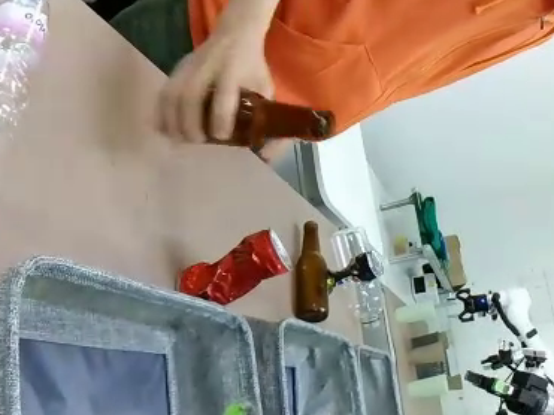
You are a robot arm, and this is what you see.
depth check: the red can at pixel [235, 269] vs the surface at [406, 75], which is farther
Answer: The surface at [406, 75].
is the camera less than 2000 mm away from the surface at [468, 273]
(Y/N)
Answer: N.
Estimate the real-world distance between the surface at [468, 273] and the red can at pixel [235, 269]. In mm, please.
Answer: 3241 mm.
